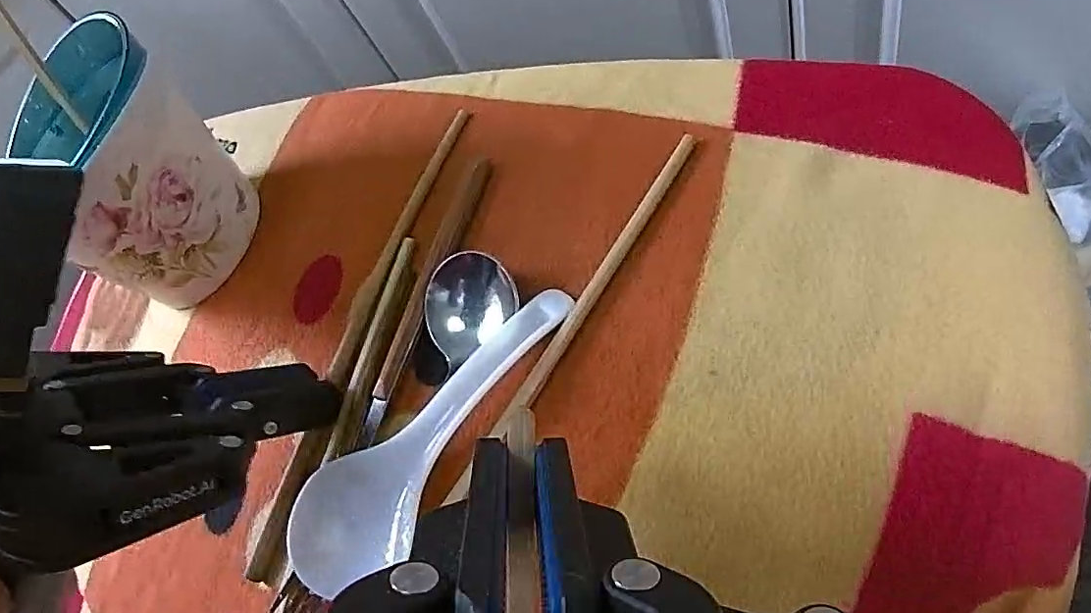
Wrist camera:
### Which half of the picture would contain the part of the cloth at pixel x=830, y=385, left or right, after a flip that keeps the top and bottom edges where they are?
Left

### If air were blown at the white spoon at pixel x=350, y=527 from the outside inward toward the photo's middle, which way would the white spoon at pixel x=350, y=527 be pushed, left or right?
Right

